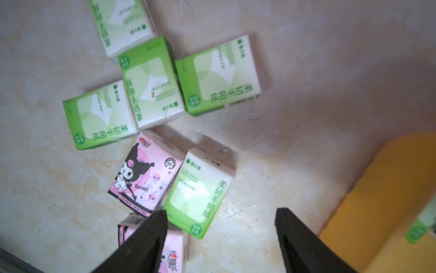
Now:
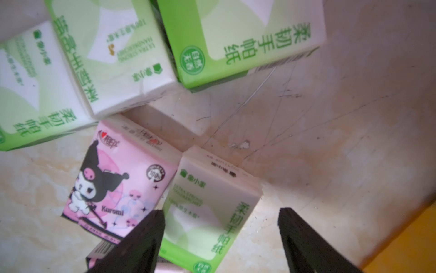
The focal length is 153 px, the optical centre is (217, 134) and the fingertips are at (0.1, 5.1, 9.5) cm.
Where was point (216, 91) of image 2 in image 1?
[208, 116]
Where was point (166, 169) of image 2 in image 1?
[176, 161]
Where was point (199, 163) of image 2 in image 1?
[197, 155]
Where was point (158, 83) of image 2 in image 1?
[175, 111]
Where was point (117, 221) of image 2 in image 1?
[143, 195]
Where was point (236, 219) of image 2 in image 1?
[218, 191]
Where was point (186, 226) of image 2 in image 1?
[187, 196]
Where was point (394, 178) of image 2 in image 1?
[325, 173]
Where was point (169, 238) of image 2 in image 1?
[175, 205]
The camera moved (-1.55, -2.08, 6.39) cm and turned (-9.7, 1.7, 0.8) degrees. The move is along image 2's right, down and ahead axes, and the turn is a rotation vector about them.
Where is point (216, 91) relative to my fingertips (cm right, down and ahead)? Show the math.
Match in image 1: (208, 116)
Lens distortion: small
Corrected for the turn = (208, 116) rotated by (9.7, -1.7, -0.8) degrees = (203, 89)
Shift in x = 203 - 216 = -13 px
Pixels from centre = 203 - 217 = -14 px
Depth = (focal length · move right - pixels from centre · move ahead) / shift = (153 · (-1.55) - (-14) · 6.39) / (-13) = (-237.15 - (-89.46)) / (-13) = -147.69 / (-13) = 11.4 cm
Right of the camera ≈ -0.1 cm
Down from the camera ≈ -3.0 cm
From the fingertips = (right, down, depth) - fingertips = (-0.1, -3.0, 11.4) - (0.1, 5.1, 9.5) = (-0.2, -8.1, 1.9) cm
Between the fingers? no
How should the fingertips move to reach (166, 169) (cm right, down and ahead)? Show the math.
Match in image 1: (176, 161)
Lens distortion: small
Corrected for the turn = (176, 161) rotated by (9.7, -1.7, -0.8) degrees = (172, 136)
Shift in y = 136 - 169 = -33 px
Pixels from centre = 136 - 134 = 2 px
Depth = (focal length · move down - pixels from centre · move ahead) / shift = (153 · (-2.08) - 2 · 6.39) / (-33) = (-318.24 - 12.78) / (-33) = -331.02 / (-33) = 10.0 cm
Right of the camera ≈ -3.3 cm
Down from the camera ≈ 2.1 cm
From the fingertips = (right, down, depth) - fingertips = (-3.3, 2.1, 10.0) - (0.1, 5.1, 9.5) = (-3.4, -3.0, 0.5) cm
Between the fingers? no
